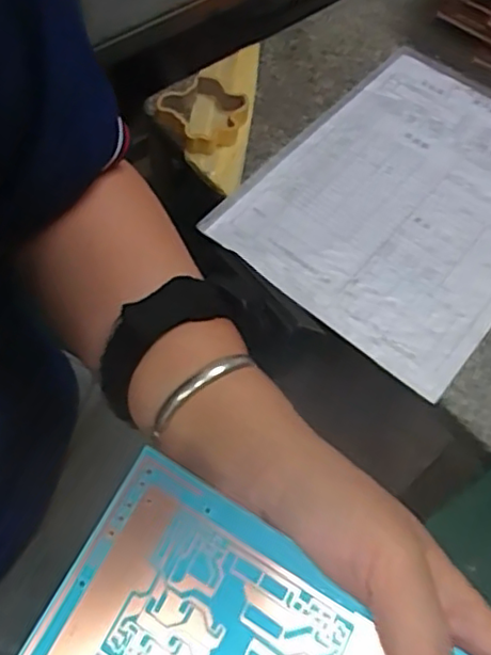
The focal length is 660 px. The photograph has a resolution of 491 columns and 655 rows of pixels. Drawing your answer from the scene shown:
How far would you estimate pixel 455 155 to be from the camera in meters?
0.582

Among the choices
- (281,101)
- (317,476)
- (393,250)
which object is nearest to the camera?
(317,476)

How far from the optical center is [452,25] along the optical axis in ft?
2.104

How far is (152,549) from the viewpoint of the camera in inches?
9.71

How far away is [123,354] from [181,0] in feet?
1.226

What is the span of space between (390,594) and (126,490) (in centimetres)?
9.6

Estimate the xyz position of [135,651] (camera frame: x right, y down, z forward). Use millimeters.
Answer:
(-38, 107, 238)

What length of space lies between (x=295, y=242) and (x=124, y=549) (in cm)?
31.9

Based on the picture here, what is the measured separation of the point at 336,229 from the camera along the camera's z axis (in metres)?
0.532

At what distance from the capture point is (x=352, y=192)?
0.553 metres

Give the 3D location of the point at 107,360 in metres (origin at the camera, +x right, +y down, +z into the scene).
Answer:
(-0.064, 0.014, 0.304)

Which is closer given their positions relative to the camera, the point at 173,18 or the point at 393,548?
the point at 393,548

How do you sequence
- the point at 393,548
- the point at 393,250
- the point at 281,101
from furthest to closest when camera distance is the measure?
the point at 281,101 > the point at 393,250 > the point at 393,548

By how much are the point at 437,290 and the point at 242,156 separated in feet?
0.654

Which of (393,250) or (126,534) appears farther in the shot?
(393,250)

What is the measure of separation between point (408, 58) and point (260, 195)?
23.6 centimetres

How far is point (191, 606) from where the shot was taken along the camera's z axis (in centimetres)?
24.2

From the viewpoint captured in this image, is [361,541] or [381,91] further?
[381,91]

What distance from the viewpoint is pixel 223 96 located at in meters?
0.584

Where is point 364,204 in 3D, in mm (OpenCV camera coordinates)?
(99, -104, 549)

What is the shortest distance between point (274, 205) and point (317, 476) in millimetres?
326

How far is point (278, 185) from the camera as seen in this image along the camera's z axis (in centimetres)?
55.2

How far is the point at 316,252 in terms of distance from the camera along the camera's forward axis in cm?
51.7
